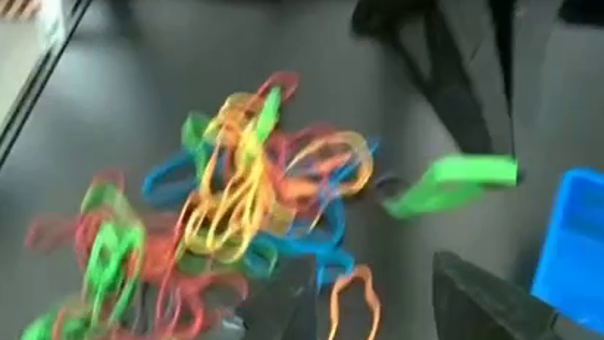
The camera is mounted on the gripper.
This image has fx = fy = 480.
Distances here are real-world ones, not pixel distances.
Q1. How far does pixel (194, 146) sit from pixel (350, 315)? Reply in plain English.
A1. approx 19cm

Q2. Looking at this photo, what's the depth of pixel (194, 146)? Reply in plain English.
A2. Roughly 41cm.

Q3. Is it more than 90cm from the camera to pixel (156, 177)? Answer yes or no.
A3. No

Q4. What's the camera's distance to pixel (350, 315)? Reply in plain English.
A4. It's 32cm away.

